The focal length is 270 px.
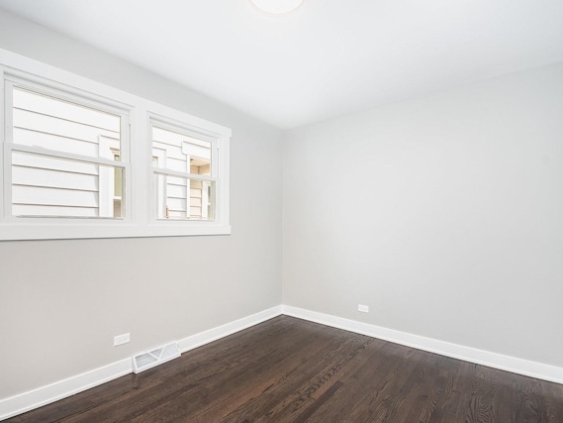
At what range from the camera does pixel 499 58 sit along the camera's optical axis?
7.45ft

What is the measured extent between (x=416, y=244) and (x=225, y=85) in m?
2.61

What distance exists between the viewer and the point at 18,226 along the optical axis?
1846 mm

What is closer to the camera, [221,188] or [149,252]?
[149,252]

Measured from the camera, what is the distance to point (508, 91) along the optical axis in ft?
8.19

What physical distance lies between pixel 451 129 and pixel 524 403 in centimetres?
236

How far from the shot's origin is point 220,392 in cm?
210

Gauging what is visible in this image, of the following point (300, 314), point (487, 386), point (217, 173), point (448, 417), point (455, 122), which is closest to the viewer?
point (448, 417)

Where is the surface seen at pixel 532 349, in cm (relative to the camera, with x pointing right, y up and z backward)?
(216, -118, -235)

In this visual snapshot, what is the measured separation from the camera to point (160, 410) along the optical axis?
189 cm

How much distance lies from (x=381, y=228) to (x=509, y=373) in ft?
5.50

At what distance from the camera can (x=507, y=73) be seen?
98.2 inches

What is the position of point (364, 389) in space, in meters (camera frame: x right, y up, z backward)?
(0.66, -1.41, -2.17)

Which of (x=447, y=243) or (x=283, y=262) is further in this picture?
(x=283, y=262)

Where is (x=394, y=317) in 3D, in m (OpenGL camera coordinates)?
(1.26, -1.19, -3.06)

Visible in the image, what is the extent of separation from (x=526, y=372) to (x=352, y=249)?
186cm

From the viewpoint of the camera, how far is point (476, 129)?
2.63 meters

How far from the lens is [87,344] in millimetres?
2137

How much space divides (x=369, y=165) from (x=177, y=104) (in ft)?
7.38

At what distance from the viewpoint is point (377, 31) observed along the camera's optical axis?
77.9 inches

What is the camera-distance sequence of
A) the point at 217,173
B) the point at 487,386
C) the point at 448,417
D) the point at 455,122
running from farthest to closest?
the point at 217,173 > the point at 455,122 > the point at 487,386 > the point at 448,417

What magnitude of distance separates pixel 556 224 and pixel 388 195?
1.40 m

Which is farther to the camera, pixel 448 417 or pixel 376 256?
pixel 376 256
